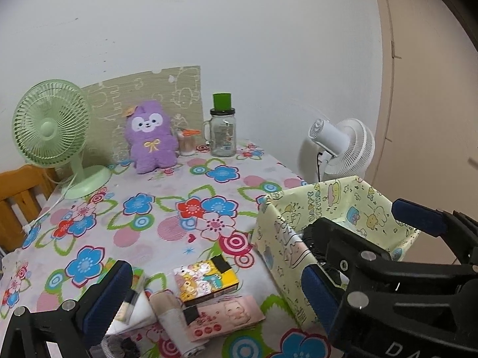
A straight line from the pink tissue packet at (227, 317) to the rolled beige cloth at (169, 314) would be 6.8 centimetres long.
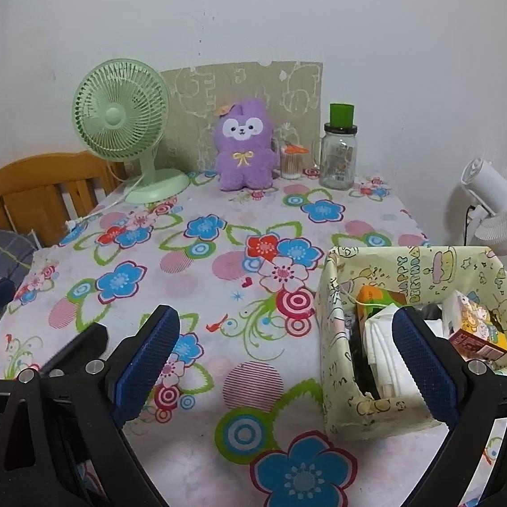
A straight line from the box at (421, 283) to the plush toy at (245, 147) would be 45.4 centimetres long.
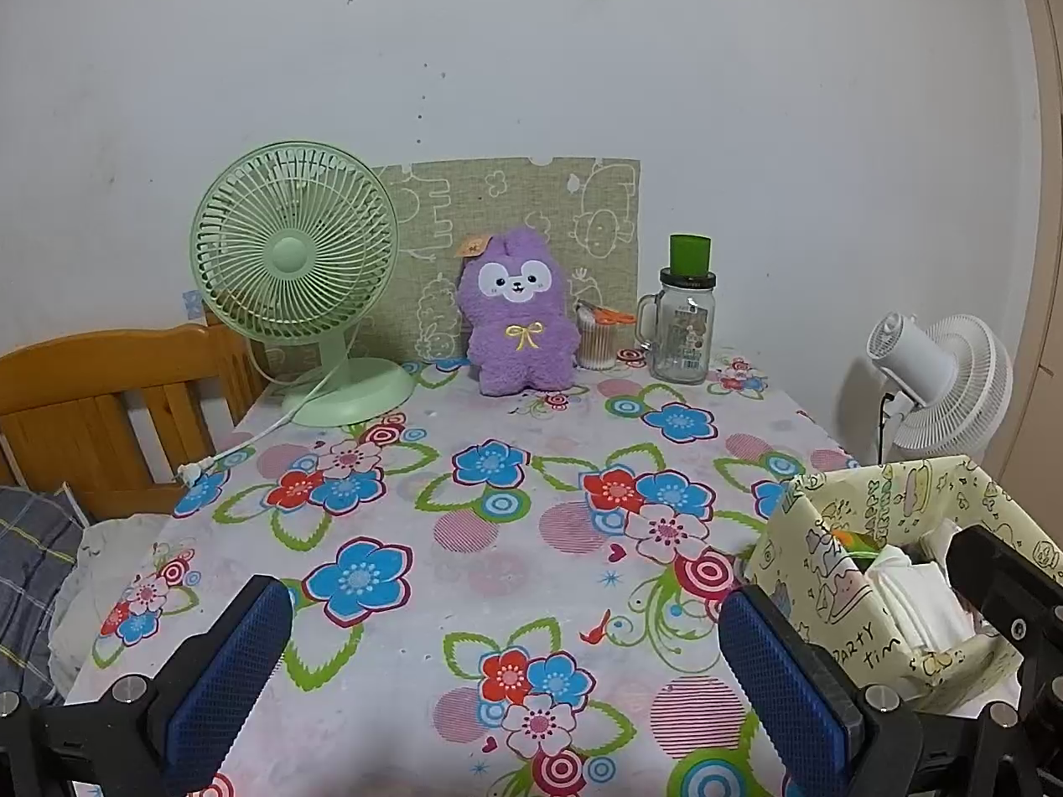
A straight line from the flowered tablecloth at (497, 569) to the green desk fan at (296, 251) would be 34.3 centimetres long.
